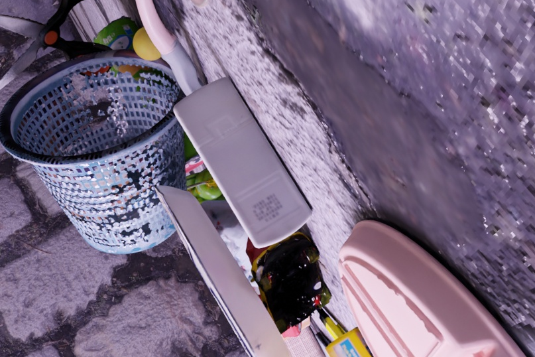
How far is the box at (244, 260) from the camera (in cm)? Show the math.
Edges: (212, 200), (298, 335)
Actual size ≈ 19.6 cm
Size in pixels = √((298 - 212)² + (335 - 200)²) = 160 px
Focal length ≈ 610 px
Distance from the camera = focal length · actual size / size in pixels = 610 · 19.6 / 160 = 74.7 cm
